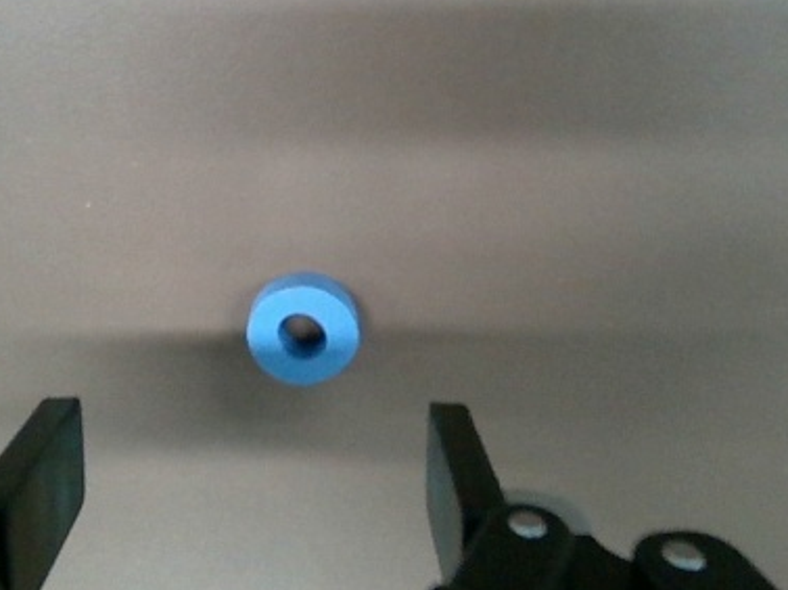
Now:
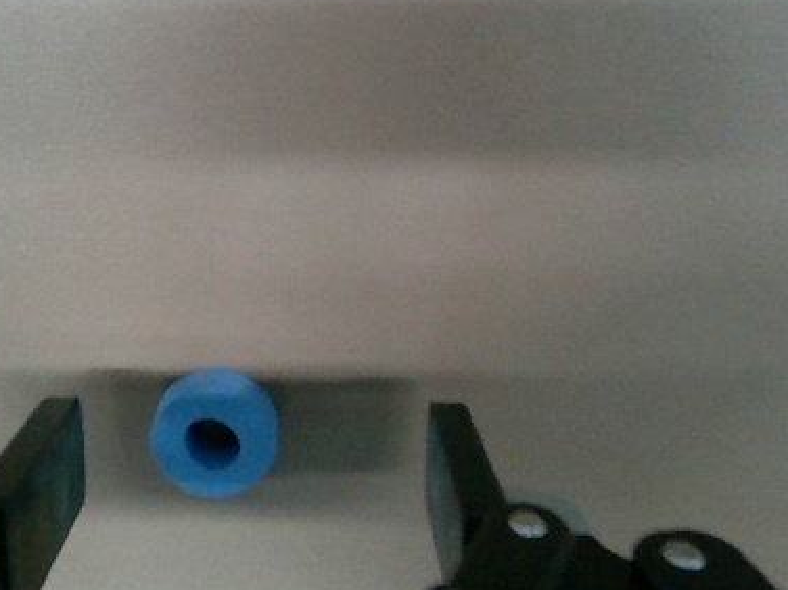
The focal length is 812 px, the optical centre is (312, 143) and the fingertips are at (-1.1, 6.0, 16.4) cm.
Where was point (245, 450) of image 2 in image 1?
[330, 344]
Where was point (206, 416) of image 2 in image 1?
[297, 311]
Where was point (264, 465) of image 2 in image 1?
[342, 364]
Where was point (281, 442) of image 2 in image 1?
[358, 340]
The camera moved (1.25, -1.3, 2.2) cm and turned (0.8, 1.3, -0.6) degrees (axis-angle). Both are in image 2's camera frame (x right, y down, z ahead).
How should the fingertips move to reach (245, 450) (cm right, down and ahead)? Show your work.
Same point in image 1: (330, 344)
Lens distortion: small
Without the rotation = (330, 344) rotated by (-0.8, -1.3, 0.6) degrees = (309, 356)
Disparity in y = 356 - 450 = -94 px
Pixels from centre = 356 - 143 = 213 px
Depth = (focal length × move down - pixels from centre × move ahead) / disparity = (812 × (-1.3) - 213 × 2.2) / (-94) = (-1055.6 - 468.6) / (-94) = -1524.2 / (-94) = 16.2 cm
Right of the camera = (x - centre x) × depth / focal length = (245 - 312) × 16.2 / 812 = -1.3 cm
Down from the camera = (y - centre y) × depth / focal length = (450 - 143) × 16.2 / 812 = 6.1 cm
From the fingertips = (right, down, depth) - fingertips = (-1.3, 6.1, 16.2) - (-1.1, 6.0, 16.4) = (-0.2, 0.1, -0.2) cm
Between the fingers? yes
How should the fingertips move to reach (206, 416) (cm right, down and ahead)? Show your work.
Same point in image 1: (297, 311)
Lens distortion: small
Without the rotation = (297, 311) rotated by (-0.8, -1.3, 0.6) degrees = (277, 323)
Disparity in y = 323 - 416 = -93 px
Pixels from centre = 323 - 143 = 180 px
Depth = (focal length × move down - pixels from centre × move ahead) / disparity = (812 × (-1.3) - 180 × 2.2) / (-93) = (-1055.6 - 396) / (-93) = -1451.6 / (-93) = 15.6 cm
Right of the camera = (x - centre x) × depth / focal length = (206 - 312) × 15.6 / 812 = -2.0 cm
Down from the camera = (y - centre y) × depth / focal length = (416 - 143) × 15.6 / 812 = 5.2 cm
From the fingertips = (right, down, depth) - fingertips = (-2.0, 5.2, 15.6) - (-1.1, 6.0, 16.4) = (-0.9, -0.8, -0.8) cm
Between the fingers? yes
